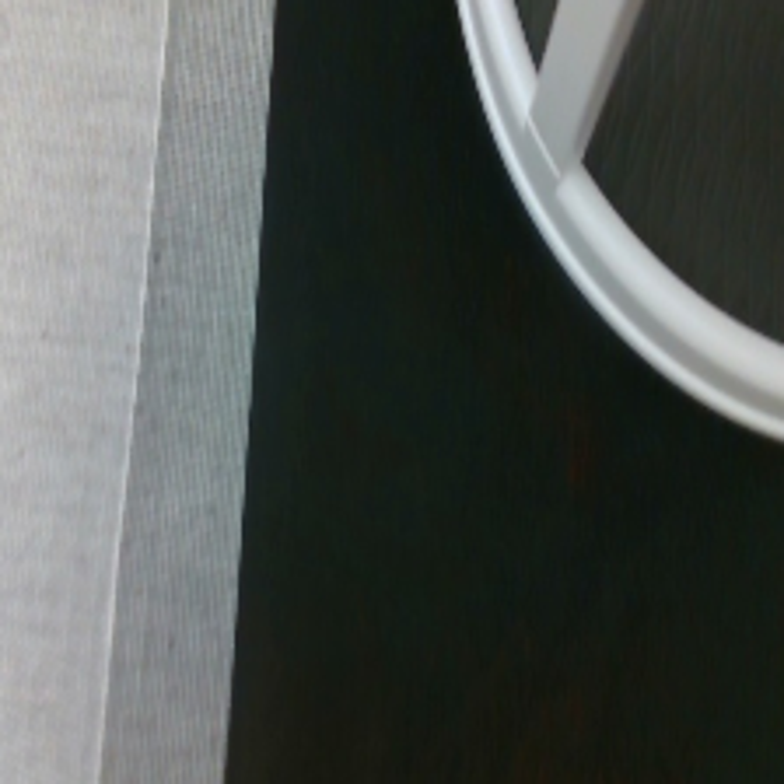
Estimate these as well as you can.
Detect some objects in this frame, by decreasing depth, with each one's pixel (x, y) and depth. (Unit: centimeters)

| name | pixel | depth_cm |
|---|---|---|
| white fabric cloth | [134, 134] | 33.4 |
| white plastic ring | [540, 120] | 29.7 |

